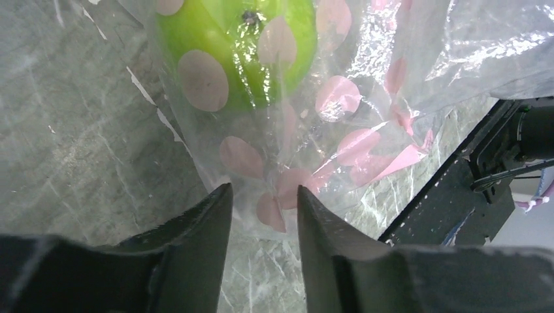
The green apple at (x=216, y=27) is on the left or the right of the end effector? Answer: left
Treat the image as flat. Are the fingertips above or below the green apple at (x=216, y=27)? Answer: below
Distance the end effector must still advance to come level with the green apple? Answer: 2.6cm
